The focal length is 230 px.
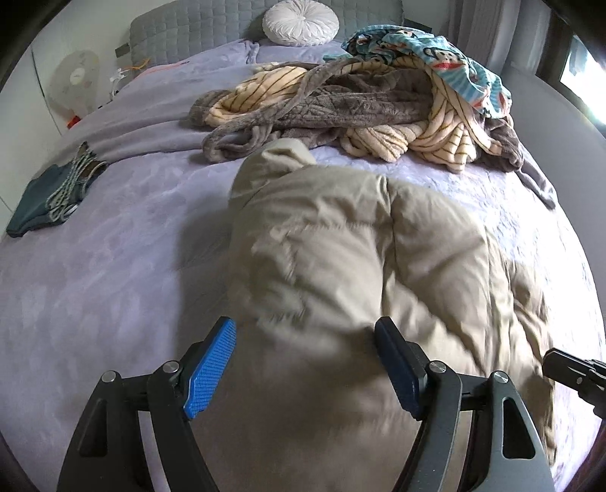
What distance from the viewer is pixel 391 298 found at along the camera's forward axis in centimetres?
11.9

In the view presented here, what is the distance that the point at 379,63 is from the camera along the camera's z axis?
345 mm

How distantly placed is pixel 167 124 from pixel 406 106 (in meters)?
0.495

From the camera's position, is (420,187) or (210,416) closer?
(420,187)

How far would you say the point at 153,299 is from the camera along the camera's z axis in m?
0.225

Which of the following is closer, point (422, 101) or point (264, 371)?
point (264, 371)

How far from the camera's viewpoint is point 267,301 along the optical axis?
13.1 centimetres

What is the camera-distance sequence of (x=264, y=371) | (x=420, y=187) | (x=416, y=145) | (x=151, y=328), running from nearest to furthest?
1. (x=264, y=371)
2. (x=420, y=187)
3. (x=151, y=328)
4. (x=416, y=145)

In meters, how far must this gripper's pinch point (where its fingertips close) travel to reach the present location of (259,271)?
0.039

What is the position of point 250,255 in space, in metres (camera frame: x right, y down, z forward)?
(-0.035, -0.002, 0.149)

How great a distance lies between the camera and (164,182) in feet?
1.056

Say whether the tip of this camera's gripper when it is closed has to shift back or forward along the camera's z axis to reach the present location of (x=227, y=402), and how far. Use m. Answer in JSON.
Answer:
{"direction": "forward", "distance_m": 0.048}

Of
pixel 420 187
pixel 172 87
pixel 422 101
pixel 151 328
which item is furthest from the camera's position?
pixel 172 87

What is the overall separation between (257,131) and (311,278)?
0.303 m

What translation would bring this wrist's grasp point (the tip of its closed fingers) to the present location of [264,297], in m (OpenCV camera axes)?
(-0.023, -0.012, 0.003)

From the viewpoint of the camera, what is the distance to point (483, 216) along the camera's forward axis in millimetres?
298

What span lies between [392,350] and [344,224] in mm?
81

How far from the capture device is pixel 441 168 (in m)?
0.362

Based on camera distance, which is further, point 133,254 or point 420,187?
point 133,254

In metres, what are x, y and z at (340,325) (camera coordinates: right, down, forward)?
(0.018, 0.033, 0.113)

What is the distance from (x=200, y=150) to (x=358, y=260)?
1.254ft

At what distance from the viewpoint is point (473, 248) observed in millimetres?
117

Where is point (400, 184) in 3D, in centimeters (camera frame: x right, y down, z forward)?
(6.3, -4.8, 14.0)

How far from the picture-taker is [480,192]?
0.326 metres

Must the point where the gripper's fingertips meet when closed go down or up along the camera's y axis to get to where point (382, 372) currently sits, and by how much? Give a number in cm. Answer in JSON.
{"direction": "down", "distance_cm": 2.1}

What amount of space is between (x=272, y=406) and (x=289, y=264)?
8.1 cm

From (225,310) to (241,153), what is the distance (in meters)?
0.257
